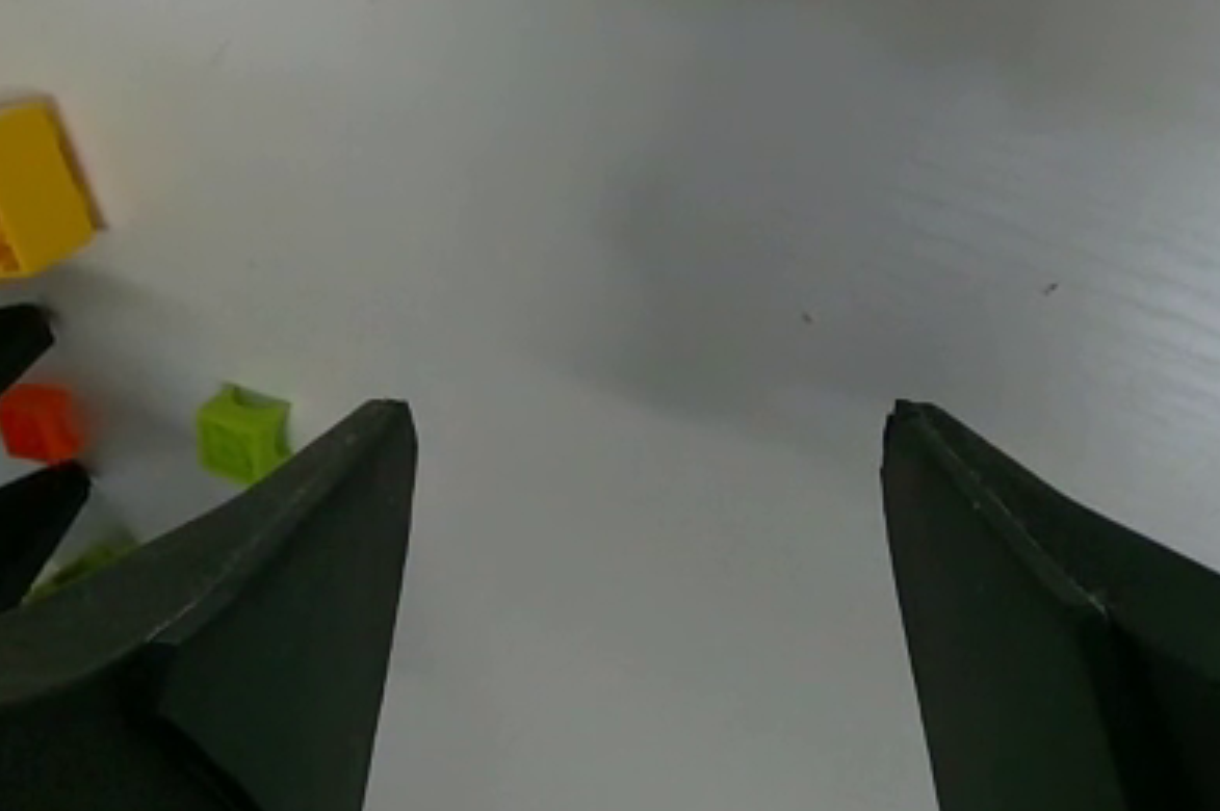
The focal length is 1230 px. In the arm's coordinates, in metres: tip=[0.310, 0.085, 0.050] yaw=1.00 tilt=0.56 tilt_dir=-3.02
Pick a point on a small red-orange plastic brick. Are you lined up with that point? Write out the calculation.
Small red-orange plastic brick: pixel (39, 422)
Spot straight below the gripper: (798, 222)
Offset right in the image ≈ -0.181 m
Offset up in the image ≈ -0.077 m
Image right, in the arm's axes = (cos(yaw), sin(yaw)) = (cos(1.00), sin(1.00)) = (0.540, 0.841)
Image up, in the arm's axes = (-sin(yaw), cos(yaw)) = (-0.841, 0.540)
Move = offset right × image right + offset up × image up = -0.181 × (0.540, 0.841) + (-0.077) × (-0.841, 0.540) = (-0.033, -0.194) m
Goal = tip + move = (0.310, 0.085) + (-0.033, -0.194) = (0.277, -0.109) m
Distance to move = √((-0.033)² + (-0.194)²) = 0.197 m
Lined up (within 0.02 m)? 0.197 ≥ 0.02, so no
